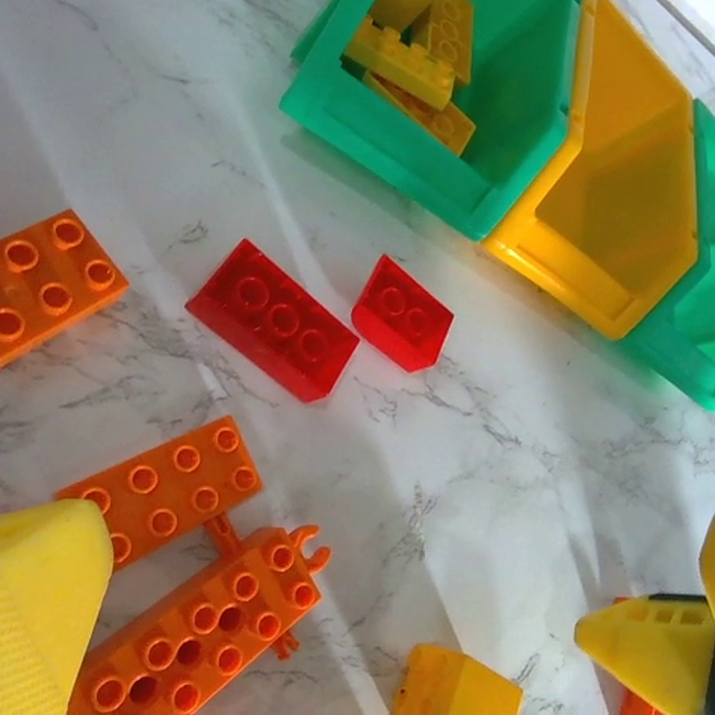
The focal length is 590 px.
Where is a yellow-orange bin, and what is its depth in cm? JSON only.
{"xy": [628, 188], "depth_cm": 40.7}
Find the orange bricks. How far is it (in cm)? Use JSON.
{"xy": [160, 490], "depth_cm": 20.0}
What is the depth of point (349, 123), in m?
0.262
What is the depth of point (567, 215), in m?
0.410
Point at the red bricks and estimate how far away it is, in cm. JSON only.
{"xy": [272, 316], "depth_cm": 23.4}
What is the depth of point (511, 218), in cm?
30.1
